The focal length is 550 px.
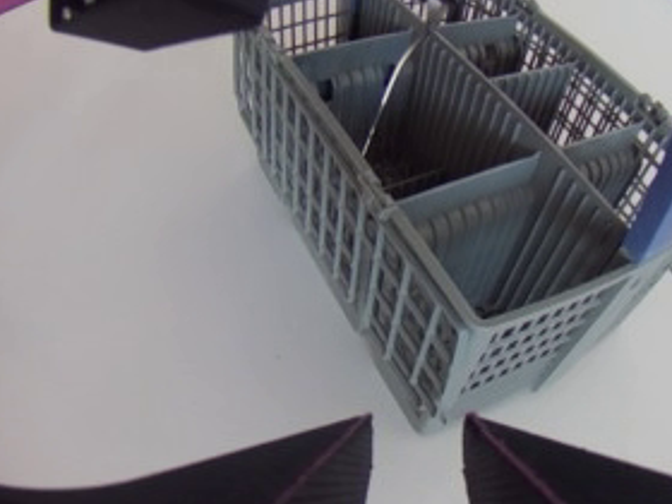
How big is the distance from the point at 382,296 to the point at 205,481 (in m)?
0.147

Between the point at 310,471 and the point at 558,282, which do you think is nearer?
the point at 310,471

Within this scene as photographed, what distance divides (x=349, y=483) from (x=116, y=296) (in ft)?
0.797

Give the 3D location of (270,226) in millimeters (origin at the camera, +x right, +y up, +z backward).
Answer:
(-39, 15, -323)

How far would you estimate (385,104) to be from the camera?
27.7cm

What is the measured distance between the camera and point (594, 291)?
0.170 metres

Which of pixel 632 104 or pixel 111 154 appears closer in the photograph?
pixel 632 104

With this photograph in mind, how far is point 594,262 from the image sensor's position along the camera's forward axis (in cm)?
19.1

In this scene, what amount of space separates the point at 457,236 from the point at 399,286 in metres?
0.032

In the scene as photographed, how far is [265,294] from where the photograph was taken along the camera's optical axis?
29.5cm

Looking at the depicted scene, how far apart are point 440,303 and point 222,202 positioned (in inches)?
8.10

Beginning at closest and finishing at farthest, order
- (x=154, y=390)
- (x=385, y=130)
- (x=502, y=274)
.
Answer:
(x=502, y=274)
(x=154, y=390)
(x=385, y=130)

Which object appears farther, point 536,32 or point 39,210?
point 39,210

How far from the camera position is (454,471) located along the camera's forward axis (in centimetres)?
23.7

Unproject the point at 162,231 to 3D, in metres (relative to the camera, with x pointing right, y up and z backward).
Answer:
(-0.106, 0.013, -0.320)

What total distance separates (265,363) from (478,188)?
140 mm

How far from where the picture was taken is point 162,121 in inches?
15.03

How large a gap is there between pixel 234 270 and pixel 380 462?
133 millimetres

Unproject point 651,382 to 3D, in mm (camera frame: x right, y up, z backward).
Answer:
(174, -73, -261)

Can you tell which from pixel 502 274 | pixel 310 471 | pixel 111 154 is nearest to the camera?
pixel 310 471

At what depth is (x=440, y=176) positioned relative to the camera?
10.78 inches

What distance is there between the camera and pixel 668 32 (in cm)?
51.9

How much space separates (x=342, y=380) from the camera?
266 millimetres
